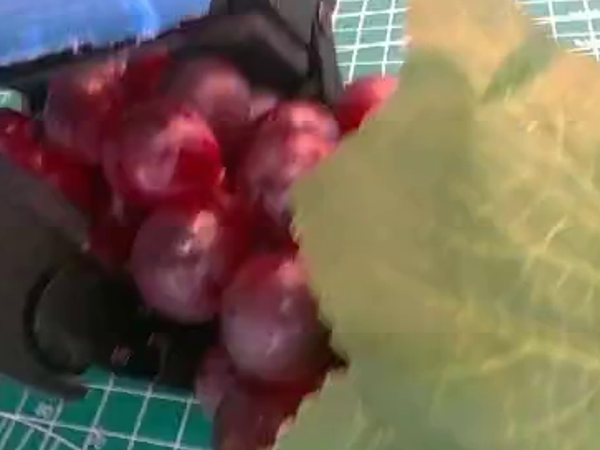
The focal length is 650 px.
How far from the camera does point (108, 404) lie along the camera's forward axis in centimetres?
13.8

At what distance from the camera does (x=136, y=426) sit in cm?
13.4

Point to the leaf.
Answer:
(519, 306)

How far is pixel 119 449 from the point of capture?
0.429 ft

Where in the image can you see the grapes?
(205, 210)

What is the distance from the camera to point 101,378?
0.143 metres

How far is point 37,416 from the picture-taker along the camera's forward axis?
0.455 ft

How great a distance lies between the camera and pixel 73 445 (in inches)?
5.22

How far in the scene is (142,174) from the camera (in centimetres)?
9.6

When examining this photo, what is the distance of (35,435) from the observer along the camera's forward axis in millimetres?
135
